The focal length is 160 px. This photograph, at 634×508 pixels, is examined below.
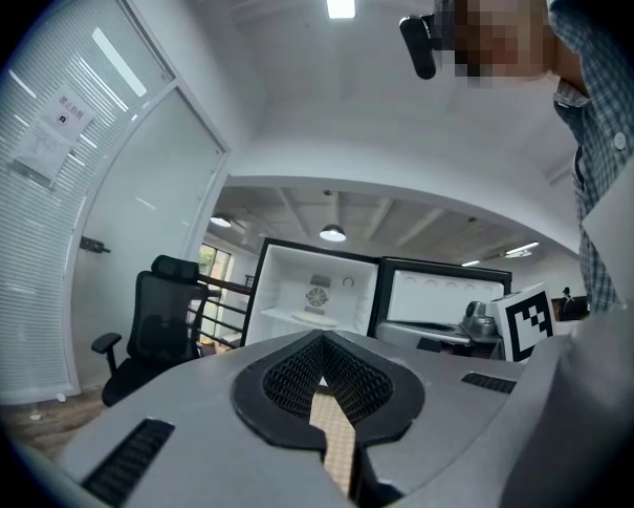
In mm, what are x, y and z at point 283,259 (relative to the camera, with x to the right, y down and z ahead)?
(-142, 25, 663)

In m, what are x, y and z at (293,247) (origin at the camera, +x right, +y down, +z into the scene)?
(-0.076, -0.023, 0.520)

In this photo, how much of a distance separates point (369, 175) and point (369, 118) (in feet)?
3.342

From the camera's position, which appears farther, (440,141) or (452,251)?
(452,251)

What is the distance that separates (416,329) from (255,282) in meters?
0.480

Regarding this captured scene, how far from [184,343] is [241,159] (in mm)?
1988

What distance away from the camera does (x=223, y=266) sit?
412.7cm

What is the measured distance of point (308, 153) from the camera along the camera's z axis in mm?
1571

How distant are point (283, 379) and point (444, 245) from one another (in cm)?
460.5

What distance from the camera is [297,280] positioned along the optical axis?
0.703 metres

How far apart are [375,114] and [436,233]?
2795 millimetres

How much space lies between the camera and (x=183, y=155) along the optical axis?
3.302 feet

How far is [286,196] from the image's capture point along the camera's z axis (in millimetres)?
3081

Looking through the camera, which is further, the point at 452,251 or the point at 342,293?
the point at 452,251

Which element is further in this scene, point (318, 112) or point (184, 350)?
point (318, 112)

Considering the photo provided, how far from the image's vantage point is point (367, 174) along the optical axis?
4.639 feet

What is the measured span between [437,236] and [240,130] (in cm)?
423.5

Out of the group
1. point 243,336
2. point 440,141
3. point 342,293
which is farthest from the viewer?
point 440,141

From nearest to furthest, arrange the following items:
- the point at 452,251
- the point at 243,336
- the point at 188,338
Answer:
the point at 243,336
the point at 188,338
the point at 452,251

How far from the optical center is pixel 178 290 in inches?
35.01

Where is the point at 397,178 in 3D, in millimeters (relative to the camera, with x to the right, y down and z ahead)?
(787, -733, 1364)

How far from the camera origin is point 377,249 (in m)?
3.919

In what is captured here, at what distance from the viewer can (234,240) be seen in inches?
162.69
